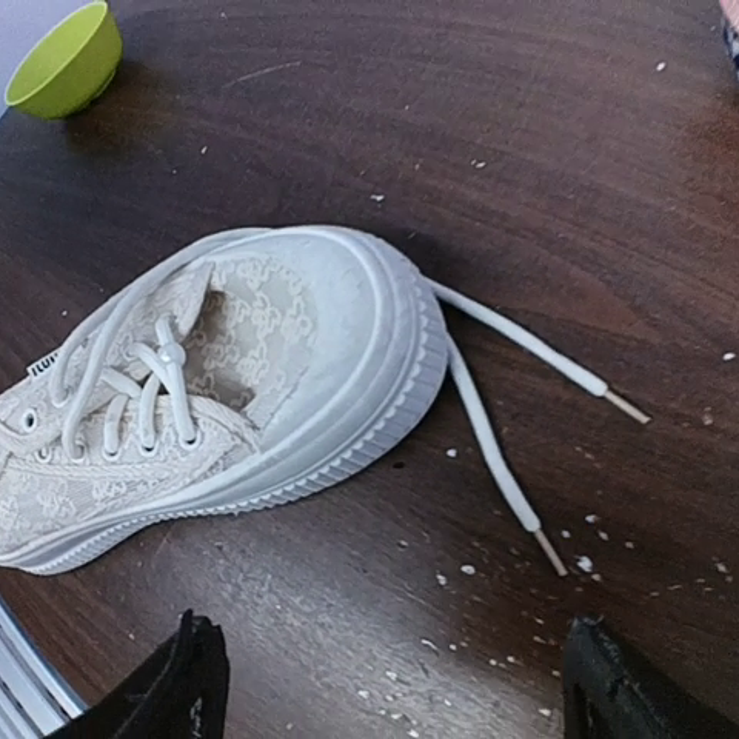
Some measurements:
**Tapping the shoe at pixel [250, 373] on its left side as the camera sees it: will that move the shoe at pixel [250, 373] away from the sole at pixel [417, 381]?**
no

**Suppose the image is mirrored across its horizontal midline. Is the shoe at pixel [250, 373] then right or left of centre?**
left

